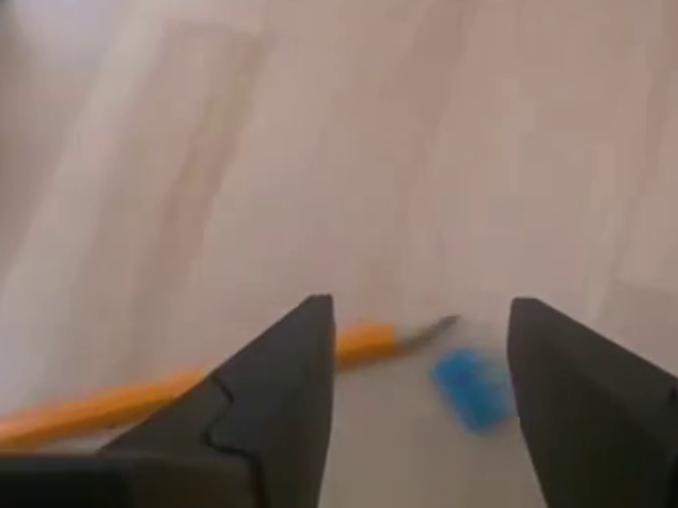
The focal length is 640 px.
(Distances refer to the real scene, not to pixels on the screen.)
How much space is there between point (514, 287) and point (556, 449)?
0.054 meters

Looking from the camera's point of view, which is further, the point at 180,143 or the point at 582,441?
the point at 180,143

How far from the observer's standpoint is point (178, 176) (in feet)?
0.518

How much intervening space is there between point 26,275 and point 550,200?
12.5 cm

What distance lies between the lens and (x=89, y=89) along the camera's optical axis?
0.171m

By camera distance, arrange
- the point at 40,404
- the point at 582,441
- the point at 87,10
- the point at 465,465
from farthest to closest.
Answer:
1. the point at 87,10
2. the point at 40,404
3. the point at 465,465
4. the point at 582,441

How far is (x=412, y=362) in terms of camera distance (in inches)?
5.32

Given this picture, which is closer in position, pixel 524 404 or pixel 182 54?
pixel 524 404

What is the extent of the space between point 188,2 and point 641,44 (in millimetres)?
116

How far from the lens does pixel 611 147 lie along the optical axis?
14.0 centimetres

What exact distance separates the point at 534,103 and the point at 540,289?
4.4cm

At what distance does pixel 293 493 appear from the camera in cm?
8.7

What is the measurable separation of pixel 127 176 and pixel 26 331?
4.3cm

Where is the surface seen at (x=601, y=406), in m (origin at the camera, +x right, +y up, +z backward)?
(0.030, -0.017, -0.073)

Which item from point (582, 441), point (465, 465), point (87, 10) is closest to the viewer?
point (582, 441)

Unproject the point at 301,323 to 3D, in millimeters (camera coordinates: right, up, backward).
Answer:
(-5, -10, -95)

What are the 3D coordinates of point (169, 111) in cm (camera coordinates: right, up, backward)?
(-4.3, 3.6, -16.4)

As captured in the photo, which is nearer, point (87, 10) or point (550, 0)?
point (550, 0)

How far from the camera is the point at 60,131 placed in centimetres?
16.9

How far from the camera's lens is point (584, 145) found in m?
0.141

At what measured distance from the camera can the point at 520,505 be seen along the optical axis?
12.4 centimetres

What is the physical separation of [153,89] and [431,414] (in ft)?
0.351

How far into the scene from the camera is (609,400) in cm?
7.1
